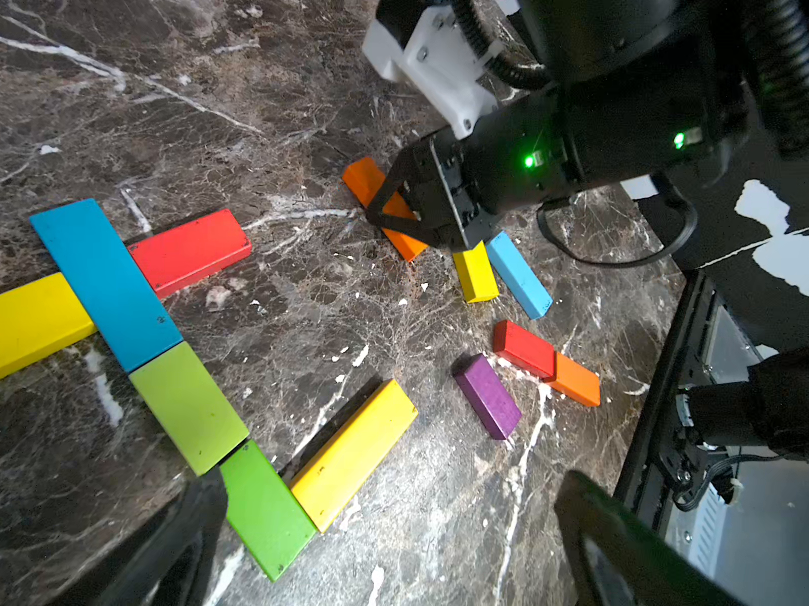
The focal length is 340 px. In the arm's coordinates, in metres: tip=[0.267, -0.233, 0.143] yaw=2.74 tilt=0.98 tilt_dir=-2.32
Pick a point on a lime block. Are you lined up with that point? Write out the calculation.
Lime block: at (188, 407)
Going straight down, the gripper lands at: (284, 473)
Gap right in the image ≈ -0.056 m
Gap up in the image ≈ 0.030 m
Image right, in the arm's axes = (cos(yaw), sin(yaw)) = (cos(2.74), sin(2.74)) = (-0.920, 0.391)
Image up, in the arm's axes = (-sin(yaw), cos(yaw)) = (-0.391, -0.920)
Move = gap right * image right + gap up * image up = -0.056 * (-0.920, 0.391) + 0.030 * (-0.391, -0.920) = (0.040, -0.049) m
Target = tip + move = (0.267, -0.233) + (0.040, -0.049) = (0.307, -0.282) m
Distance to move = sqrt(0.040^2 + (-0.049)^2) = 0.063 m
Lined up (within 0.02 m)? 0.063 >= 0.02, so no
